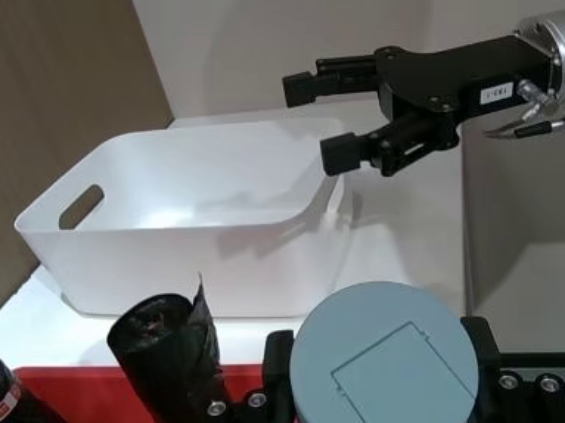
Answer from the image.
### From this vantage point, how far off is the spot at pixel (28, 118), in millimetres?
724

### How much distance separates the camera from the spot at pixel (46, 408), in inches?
18

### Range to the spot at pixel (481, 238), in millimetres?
1047

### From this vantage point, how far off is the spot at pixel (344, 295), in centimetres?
17

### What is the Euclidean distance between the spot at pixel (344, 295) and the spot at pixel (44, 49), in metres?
0.70

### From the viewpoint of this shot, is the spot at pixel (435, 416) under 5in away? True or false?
False

